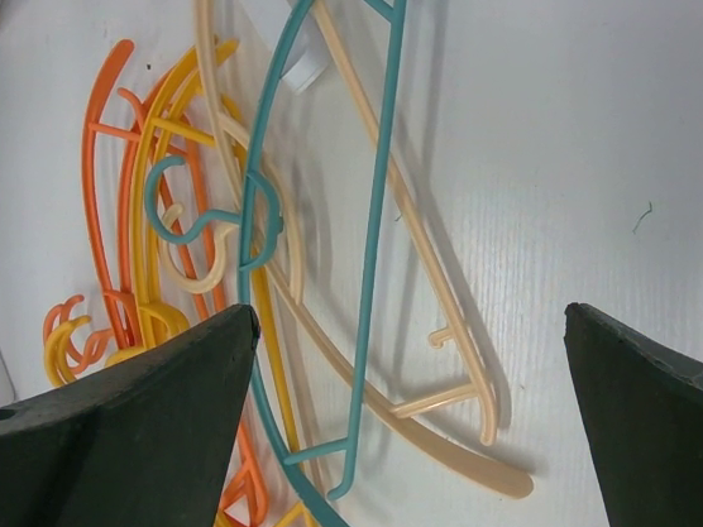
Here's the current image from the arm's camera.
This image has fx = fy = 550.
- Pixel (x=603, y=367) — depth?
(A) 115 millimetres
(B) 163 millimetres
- A
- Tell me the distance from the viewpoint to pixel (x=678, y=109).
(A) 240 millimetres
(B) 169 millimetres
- A
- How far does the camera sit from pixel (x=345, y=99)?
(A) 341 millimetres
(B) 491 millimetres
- A
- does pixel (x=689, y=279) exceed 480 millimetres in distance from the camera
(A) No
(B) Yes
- A
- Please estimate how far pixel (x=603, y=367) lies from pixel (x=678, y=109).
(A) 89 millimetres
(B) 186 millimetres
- B
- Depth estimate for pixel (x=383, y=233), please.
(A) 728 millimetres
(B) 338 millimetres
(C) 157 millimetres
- B
